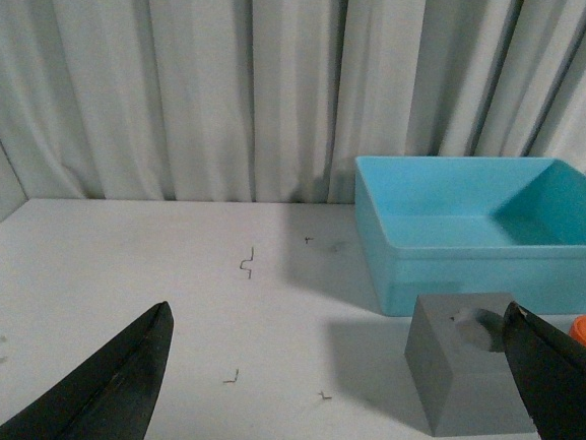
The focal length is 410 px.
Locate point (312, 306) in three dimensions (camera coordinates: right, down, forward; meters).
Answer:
(0.023, 0.101, 0.475)

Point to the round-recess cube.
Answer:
(470, 373)

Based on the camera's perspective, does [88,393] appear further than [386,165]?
No

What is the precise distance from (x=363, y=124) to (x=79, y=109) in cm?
40.8

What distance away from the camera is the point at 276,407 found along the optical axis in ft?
1.189

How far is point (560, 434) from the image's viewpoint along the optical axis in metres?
0.081

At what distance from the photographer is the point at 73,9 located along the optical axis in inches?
19.82

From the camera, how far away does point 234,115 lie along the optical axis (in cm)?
58.9

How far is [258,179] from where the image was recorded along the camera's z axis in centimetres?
65.1

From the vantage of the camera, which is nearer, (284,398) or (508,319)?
(508,319)

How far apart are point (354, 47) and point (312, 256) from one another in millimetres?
281

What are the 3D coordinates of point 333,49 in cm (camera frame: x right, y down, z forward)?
(5.4, -22.8, 54.0)

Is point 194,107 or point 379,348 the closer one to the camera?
point 379,348

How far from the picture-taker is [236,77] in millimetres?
561

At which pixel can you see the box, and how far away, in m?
(485, 231), 0.612 m

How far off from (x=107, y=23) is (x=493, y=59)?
0.516 metres

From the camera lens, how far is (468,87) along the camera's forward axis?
22.28 inches

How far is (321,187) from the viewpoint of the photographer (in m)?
0.662

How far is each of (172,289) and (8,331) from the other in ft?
0.572
